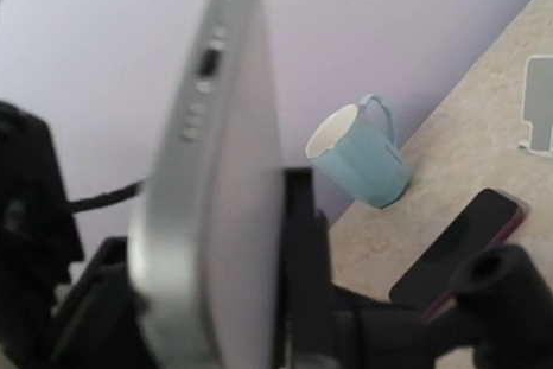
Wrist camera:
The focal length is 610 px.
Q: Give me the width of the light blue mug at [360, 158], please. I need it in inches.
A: That'd be about 4.9 in.
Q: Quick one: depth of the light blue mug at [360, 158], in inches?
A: Around 26.3 in.
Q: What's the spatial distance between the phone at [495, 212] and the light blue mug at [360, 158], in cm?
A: Best guess: 18.2 cm.
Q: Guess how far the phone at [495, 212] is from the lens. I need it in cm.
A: About 54.5 cm from the camera.
